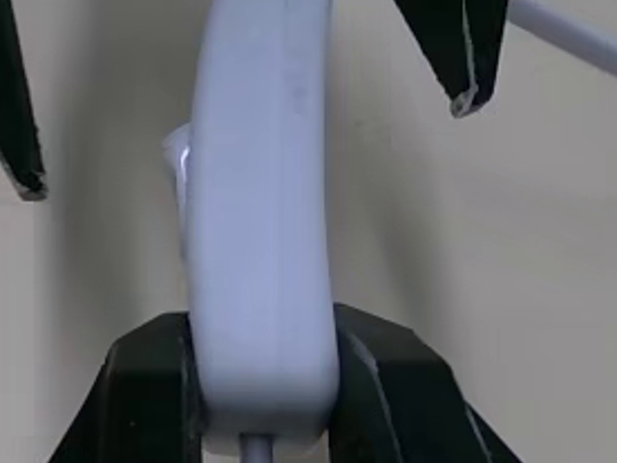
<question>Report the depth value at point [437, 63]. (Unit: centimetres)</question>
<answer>Around 12.5 centimetres.</answer>
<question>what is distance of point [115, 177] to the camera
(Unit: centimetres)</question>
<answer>Roughly 20.0 centimetres.</answer>
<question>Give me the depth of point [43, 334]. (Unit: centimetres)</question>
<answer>17.7 centimetres or so.</answer>
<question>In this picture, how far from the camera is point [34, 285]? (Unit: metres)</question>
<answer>Somewhere near 0.182 metres.</answer>
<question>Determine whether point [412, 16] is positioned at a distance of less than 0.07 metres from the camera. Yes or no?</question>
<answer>no</answer>
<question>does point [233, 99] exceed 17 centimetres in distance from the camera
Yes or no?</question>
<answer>no</answer>
